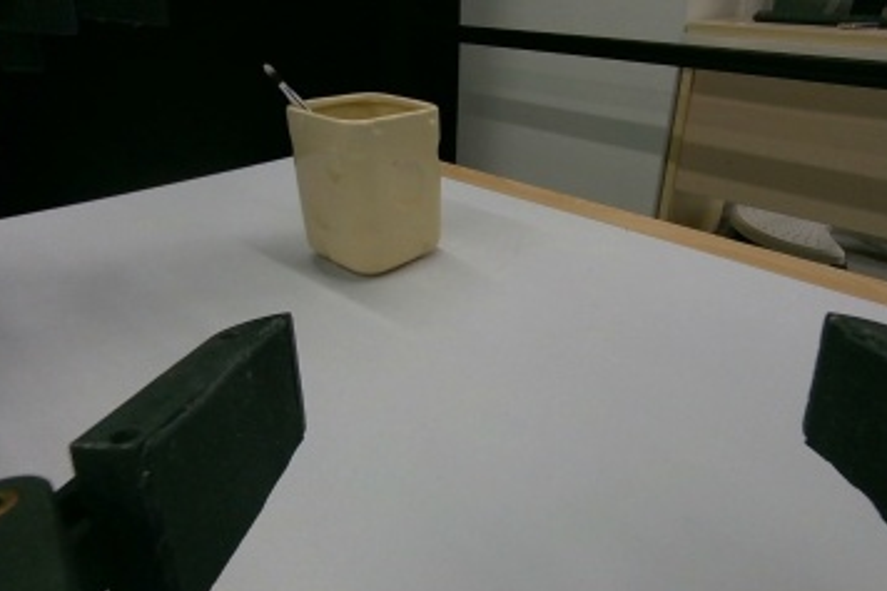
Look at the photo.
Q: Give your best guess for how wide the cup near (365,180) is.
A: Probably around 9.9 cm.
